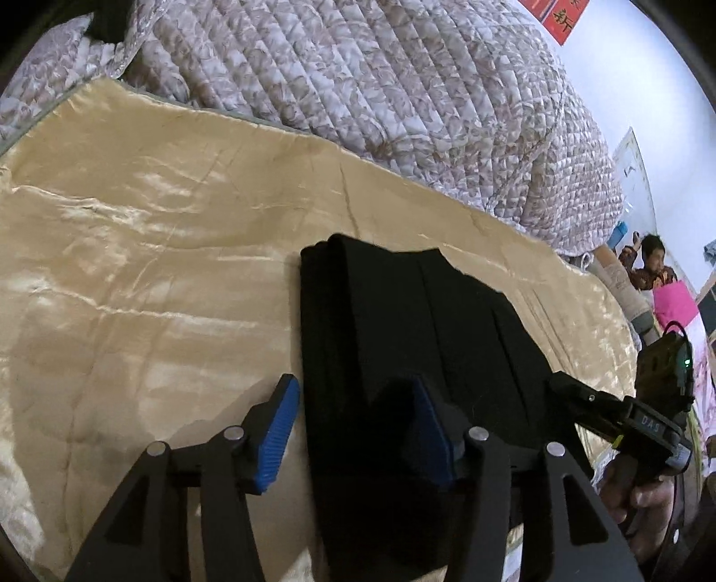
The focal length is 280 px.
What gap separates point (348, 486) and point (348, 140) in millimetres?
438

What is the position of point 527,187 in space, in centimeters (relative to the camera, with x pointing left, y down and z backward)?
(-40.3, -27.7, -50.2)

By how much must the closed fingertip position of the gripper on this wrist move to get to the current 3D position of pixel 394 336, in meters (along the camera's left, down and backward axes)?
(-0.021, -0.019, -0.013)

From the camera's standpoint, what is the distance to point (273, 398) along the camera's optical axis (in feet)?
0.322

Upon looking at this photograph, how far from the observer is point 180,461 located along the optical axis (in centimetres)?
6.2

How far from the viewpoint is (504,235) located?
44.3 centimetres

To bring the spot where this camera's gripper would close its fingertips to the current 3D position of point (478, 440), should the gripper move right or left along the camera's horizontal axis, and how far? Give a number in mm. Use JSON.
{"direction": "right", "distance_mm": 38}

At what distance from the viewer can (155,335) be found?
0.351 feet

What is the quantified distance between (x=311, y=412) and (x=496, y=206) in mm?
631

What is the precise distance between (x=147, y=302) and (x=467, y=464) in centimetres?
15.8

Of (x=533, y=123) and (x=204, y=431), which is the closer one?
(x=204, y=431)

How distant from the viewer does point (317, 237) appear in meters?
0.200

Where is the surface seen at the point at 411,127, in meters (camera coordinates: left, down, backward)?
(-0.094, -0.294, -0.377)

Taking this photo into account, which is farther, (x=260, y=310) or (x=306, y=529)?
(x=260, y=310)

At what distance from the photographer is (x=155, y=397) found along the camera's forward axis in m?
0.089

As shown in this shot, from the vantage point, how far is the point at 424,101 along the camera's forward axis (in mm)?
351

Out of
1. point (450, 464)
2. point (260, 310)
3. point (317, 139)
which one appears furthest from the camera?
point (317, 139)

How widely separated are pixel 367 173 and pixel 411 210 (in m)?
0.081

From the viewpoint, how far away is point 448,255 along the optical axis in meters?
0.283

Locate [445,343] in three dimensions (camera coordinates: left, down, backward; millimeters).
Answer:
(-56, 22, -160)

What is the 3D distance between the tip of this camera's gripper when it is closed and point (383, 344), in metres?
0.022

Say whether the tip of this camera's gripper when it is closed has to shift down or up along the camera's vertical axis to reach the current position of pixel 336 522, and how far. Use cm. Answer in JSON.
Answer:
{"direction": "down", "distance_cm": 5.2}

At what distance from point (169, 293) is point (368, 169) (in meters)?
0.312

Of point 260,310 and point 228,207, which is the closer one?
point 260,310

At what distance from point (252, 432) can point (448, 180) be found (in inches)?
21.60

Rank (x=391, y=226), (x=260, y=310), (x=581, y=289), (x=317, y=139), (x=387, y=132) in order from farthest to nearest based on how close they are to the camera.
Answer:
(x=581, y=289), (x=387, y=132), (x=317, y=139), (x=391, y=226), (x=260, y=310)

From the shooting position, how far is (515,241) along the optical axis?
45.4 cm
